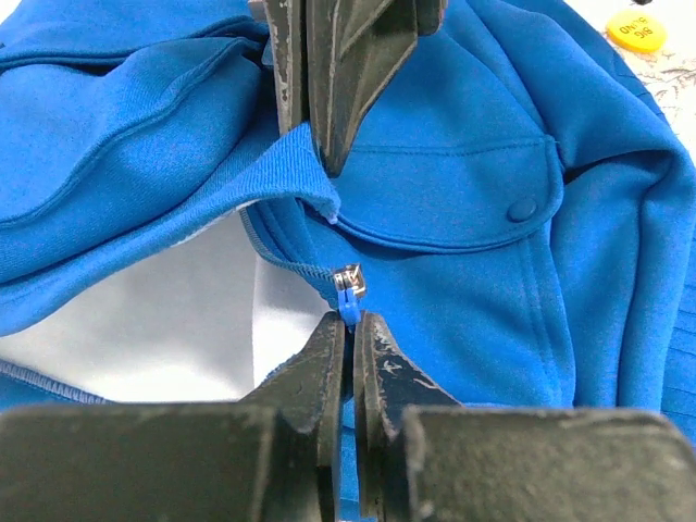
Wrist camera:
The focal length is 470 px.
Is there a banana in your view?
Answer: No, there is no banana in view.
Depth of point (54, 37) from the viewer? Give it in millimetres. Leave out the unit.
Answer: 213
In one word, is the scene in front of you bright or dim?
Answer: Bright
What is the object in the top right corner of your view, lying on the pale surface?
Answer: A yellow round cap
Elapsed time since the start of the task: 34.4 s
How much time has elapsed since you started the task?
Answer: 34.4 seconds have elapsed since the task started.
